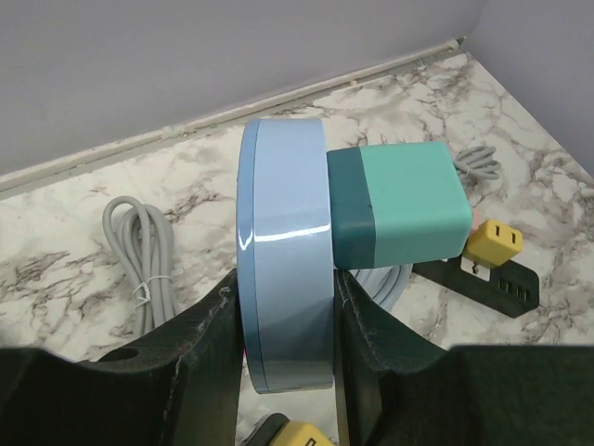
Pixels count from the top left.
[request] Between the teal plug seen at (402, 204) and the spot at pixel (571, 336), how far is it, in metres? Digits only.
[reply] 0.439
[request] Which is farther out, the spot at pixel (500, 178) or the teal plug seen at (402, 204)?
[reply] spot at pixel (500, 178)
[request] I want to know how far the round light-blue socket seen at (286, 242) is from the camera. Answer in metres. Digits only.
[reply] 0.115
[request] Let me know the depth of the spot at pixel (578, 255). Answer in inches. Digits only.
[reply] 19.9
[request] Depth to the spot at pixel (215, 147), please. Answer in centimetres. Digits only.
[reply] 44.1
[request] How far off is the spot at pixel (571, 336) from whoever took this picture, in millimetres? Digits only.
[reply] 438
